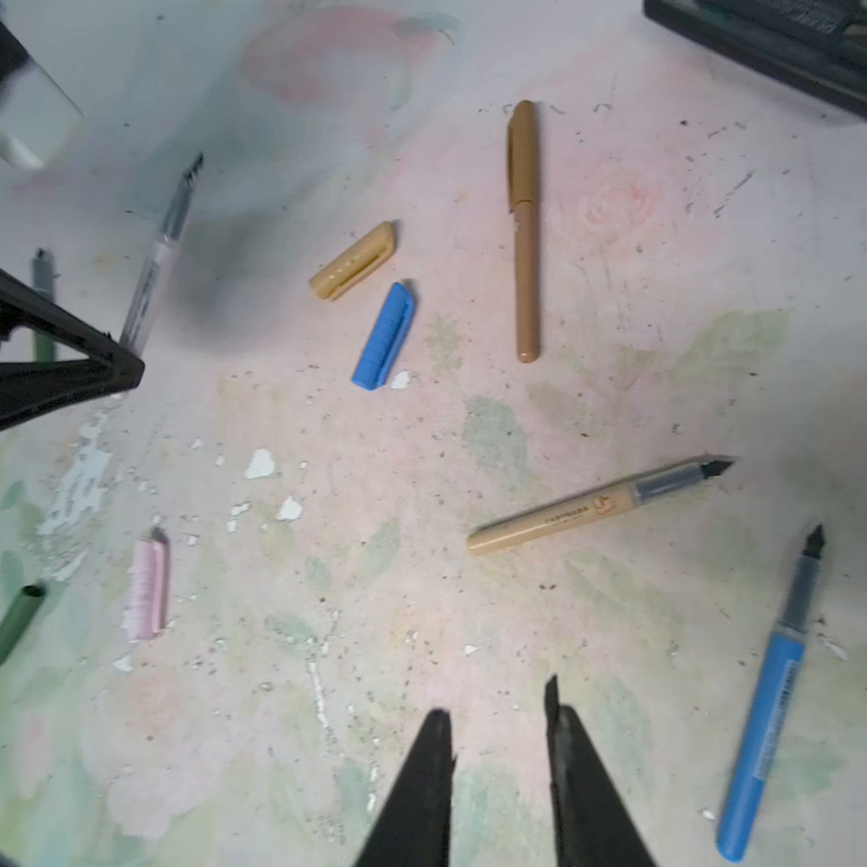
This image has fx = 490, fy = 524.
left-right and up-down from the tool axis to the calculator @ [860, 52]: Right by 6.0 in, up by 5.3 in
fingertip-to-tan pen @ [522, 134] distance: 10.7 in
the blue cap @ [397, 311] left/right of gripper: Left
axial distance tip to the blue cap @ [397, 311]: 8.4 in
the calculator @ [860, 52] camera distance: 7.9 in
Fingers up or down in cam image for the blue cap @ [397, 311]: Up
